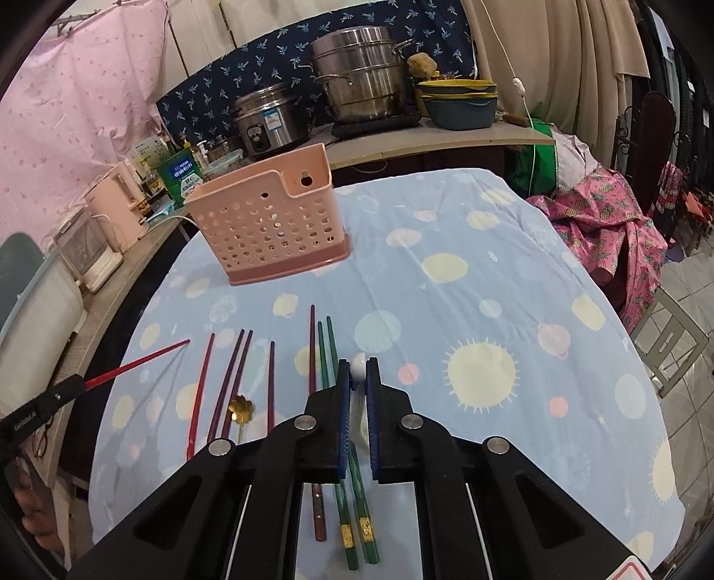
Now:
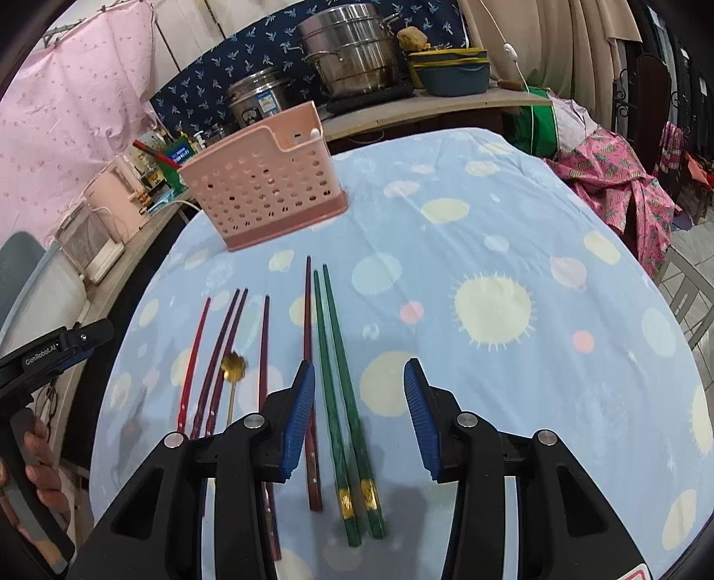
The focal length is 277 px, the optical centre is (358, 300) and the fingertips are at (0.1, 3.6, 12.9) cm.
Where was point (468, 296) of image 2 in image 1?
[460, 362]
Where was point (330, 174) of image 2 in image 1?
[335, 220]
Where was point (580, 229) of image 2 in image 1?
[570, 292]
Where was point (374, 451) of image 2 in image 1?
[370, 494]
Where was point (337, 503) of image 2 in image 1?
[339, 535]
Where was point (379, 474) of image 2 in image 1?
[375, 514]
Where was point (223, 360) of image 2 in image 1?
[230, 401]
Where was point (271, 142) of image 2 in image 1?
[280, 187]
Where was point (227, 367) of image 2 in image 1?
[235, 410]
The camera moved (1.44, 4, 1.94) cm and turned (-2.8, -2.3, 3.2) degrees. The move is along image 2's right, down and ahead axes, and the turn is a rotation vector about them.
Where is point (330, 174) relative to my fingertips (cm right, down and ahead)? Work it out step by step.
In image 1: (335, 220)
Lens distortion: too large to triangulate
Depth ≈ 31.1 cm
Right of the camera ≈ -3.5 cm
Down from the camera ≈ -15.2 cm
From the fingertips = (right, down, depth) - fingertips = (-3.5, -15.2, 31.1) - (0.1, 3.6, 12.9) = (-3.6, -18.8, 18.2) cm
Would the fingertips close on that exact spot? no
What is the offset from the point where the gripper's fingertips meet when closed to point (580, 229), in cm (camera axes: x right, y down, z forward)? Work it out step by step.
In image 1: (570, 292)
Lens distortion: too large to triangulate
Depth ≈ 20.8 cm
Right of the camera ≈ 22.5 cm
Down from the camera ≈ -7.2 cm
From the fingertips = (right, down, depth) - fingertips = (22.5, -7.2, 20.8) - (0.1, 3.6, 12.9) = (22.4, -10.8, 7.9) cm
Would the fingertips close on that exact spot? no
